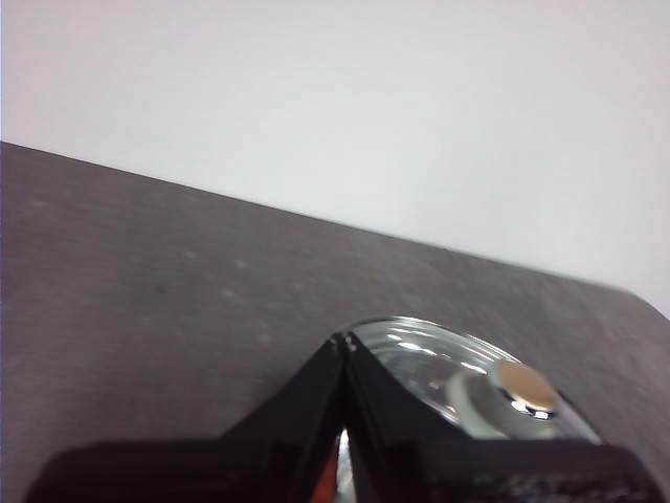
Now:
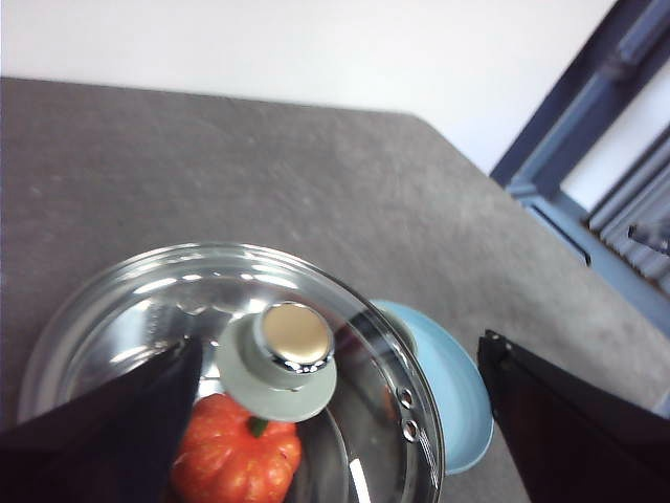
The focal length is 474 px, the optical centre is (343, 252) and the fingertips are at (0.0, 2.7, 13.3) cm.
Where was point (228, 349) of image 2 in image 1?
[459, 393]
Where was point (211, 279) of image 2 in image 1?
[443, 359]
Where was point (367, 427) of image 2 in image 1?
out of view
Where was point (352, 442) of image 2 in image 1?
out of view
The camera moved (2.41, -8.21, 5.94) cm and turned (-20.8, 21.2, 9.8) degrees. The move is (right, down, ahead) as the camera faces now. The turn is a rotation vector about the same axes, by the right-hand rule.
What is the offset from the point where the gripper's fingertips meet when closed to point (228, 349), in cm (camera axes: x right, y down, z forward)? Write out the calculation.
Match in image 1: (459, 393)
Lens distortion: small
Without the rotation = (459, 393) rotated by (20.8, -21.2, -9.8) degrees = (286, 209)
Parallax in y = 209 - 349 = -140 px
Pixels from centre = 209 - 252 = -43 px
Depth = (focal length × move down - pixels from centre × move ahead) / parallax = (474 × (-8.21) - (-43) × 5.94) / (-140) = (-3891.54 - (-255.42)) / (-140) = -3636.12 / (-140) = 26.0 cm
Right of the camera = (x - centre x) × depth / focal length = (228 - 343) × 26.0 / 474 = -6.3 cm
Down from the camera = (y - centre y) × depth / focal length = (349 - 252) × 26.0 / 474 = 5.3 cm
Offset = (right, down, depth) - fingertips = (-6.3, 5.3, 26.0) - (0.0, 2.7, 13.3) = (-6.3, 2.6, 12.7) cm
Between the fingers? no
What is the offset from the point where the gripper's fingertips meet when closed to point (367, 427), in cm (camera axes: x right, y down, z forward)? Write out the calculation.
Match in image 1: out of view, so can't triangulate
Depth ≈ 35.1 cm
Right of the camera = (x - centre x) × depth / focal length = (367 - 343) × 35.1 / 474 = 1.8 cm
Down from the camera = (y - centre y) × depth / focal length = (427 - 252) × 35.1 / 474 = 13.0 cm
Offset = (right, down, depth) - fingertips = (1.8, 13.0, 35.1) - (0.0, 2.7, 13.3) = (1.8, 10.3, 21.8) cm
Between the fingers? no
